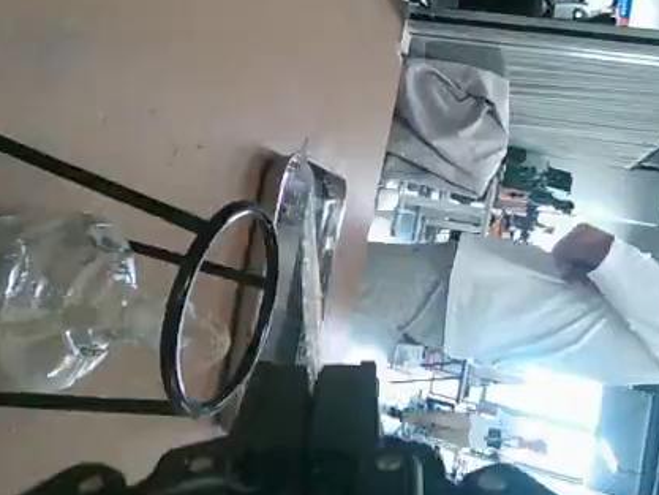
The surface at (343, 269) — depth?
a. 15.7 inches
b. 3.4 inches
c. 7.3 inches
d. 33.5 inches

d

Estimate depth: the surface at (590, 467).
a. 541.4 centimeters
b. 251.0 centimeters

a

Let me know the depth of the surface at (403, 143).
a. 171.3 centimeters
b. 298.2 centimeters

a

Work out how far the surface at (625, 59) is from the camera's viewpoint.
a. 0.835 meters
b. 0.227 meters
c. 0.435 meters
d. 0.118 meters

a

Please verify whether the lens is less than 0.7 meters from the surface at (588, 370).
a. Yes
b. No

b

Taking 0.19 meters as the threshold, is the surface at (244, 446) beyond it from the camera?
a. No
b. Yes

a

